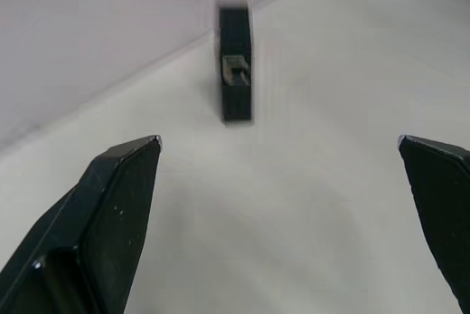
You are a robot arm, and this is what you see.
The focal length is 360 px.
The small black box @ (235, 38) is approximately 0.7 in in width.
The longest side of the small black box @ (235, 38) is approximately 2.6 in.
